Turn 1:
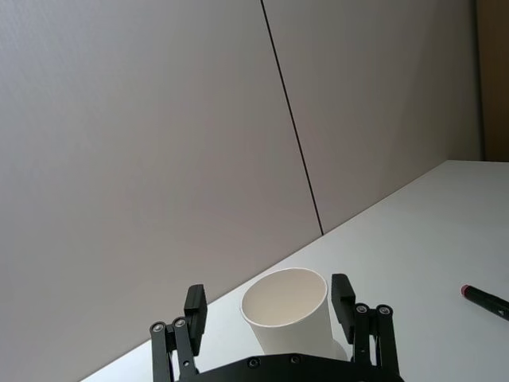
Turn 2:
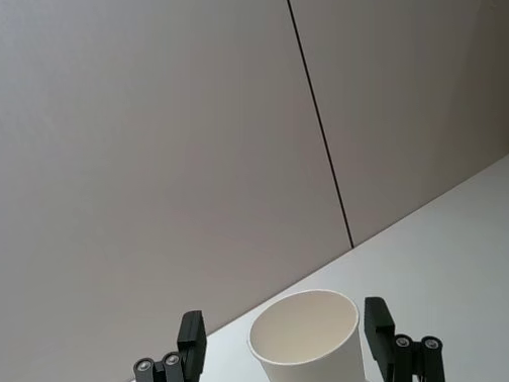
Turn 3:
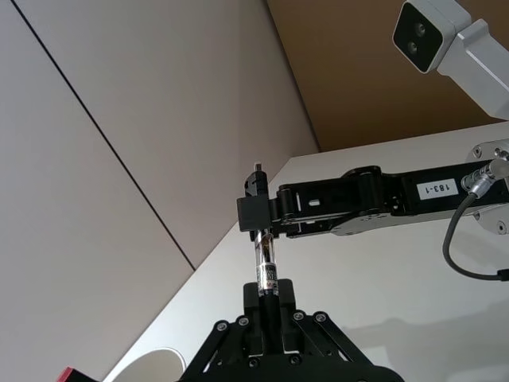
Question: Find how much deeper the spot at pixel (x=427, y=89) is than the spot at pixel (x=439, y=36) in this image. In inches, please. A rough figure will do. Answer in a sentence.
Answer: The difference in camera distance, the spot at pixel (x=427, y=89) minus the spot at pixel (x=439, y=36), is 19 inches.

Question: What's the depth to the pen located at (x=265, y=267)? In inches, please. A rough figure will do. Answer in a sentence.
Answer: Along the camera's viewing axis, the pen located at (x=265, y=267) is 7 inches out.

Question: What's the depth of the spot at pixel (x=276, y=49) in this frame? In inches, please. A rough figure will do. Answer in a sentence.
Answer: The distance between the lens and the spot at pixel (x=276, y=49) is 31 inches.

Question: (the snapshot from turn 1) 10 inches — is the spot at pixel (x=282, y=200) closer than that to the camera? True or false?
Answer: false

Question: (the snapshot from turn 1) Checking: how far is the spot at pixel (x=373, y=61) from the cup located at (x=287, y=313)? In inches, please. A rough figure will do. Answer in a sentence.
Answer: In the real scene, the spot at pixel (x=373, y=61) and the cup located at (x=287, y=313) are separated by 20 inches, point to point.

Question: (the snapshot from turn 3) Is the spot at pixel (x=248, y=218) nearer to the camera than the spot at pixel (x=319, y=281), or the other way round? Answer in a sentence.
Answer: Of the spot at pixel (x=319, y=281) and the spot at pixel (x=248, y=218), the shallower in depth is the spot at pixel (x=248, y=218).

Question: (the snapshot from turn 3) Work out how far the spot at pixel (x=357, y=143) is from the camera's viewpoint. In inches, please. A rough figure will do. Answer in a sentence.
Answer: The spot at pixel (x=357, y=143) appears at a camera distance of 33 inches.

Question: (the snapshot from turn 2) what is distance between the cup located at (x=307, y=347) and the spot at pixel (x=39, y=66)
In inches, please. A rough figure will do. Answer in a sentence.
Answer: The distance from the cup located at (x=307, y=347) to the spot at pixel (x=39, y=66) is 15 inches.

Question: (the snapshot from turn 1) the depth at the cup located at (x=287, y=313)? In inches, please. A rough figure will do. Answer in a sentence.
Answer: In camera coordinates, the cup located at (x=287, y=313) has a depth of 14 inches.

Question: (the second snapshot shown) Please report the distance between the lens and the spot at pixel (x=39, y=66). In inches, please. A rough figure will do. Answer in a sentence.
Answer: Relative to the camera, the spot at pixel (x=39, y=66) sits at a depth of 16 inches.

